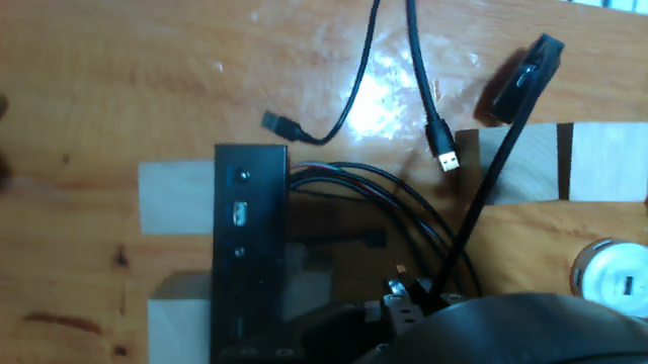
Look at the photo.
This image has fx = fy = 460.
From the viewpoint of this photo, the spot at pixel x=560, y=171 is 29.9 cm away.
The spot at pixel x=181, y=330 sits 31.1 cm from the camera.
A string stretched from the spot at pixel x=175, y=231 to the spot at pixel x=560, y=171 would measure 25.8 cm.
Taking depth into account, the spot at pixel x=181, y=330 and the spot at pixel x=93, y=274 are 11.1 cm apart.
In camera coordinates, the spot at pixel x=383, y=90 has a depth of 34.1 cm.
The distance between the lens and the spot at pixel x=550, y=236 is 35.7 cm.
